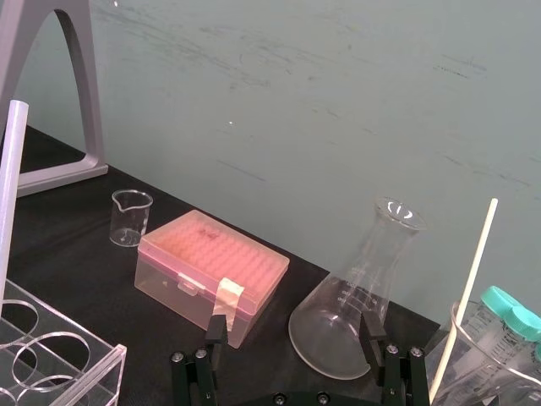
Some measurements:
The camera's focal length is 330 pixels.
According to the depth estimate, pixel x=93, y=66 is 0.372 m from the camera.
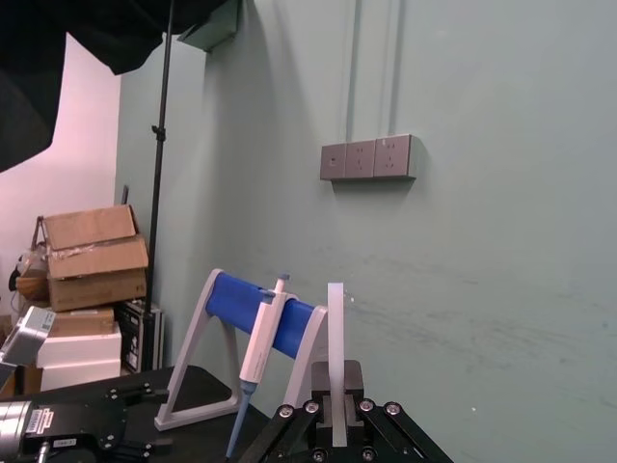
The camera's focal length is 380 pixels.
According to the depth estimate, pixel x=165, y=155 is 1.778 m from the camera.
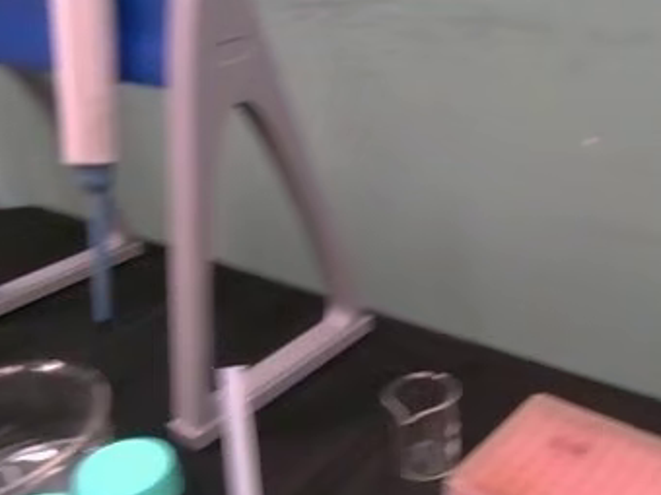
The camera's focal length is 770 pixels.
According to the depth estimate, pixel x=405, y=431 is 0.404 m from the camera.
